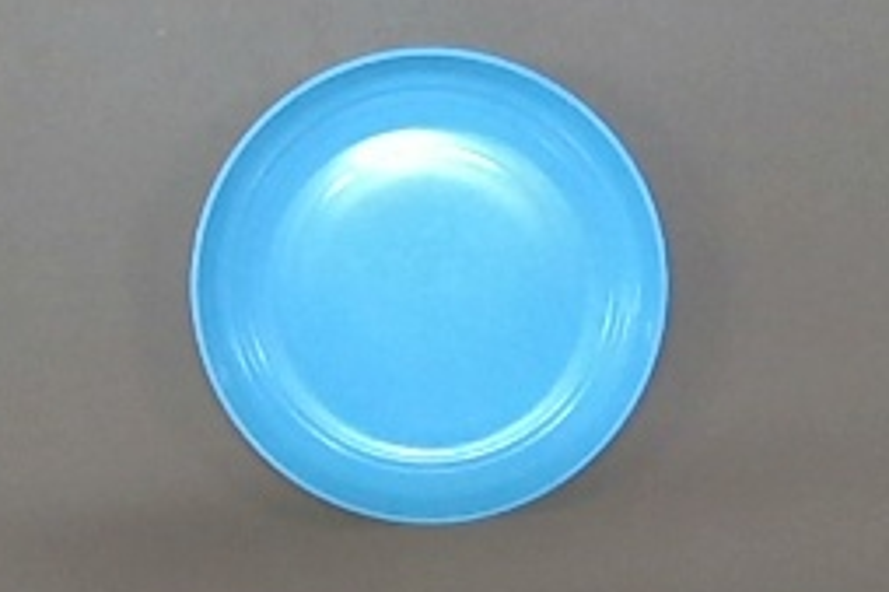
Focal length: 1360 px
Width of the blue plate seen at <428, 285> greater than 30 cm? Answer in JSON. Answer: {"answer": false}
How far into the scene is the blue plate seen at <428, 285>, counting from the camera, in cm? Answer in JSON. Answer: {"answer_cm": 58.4}
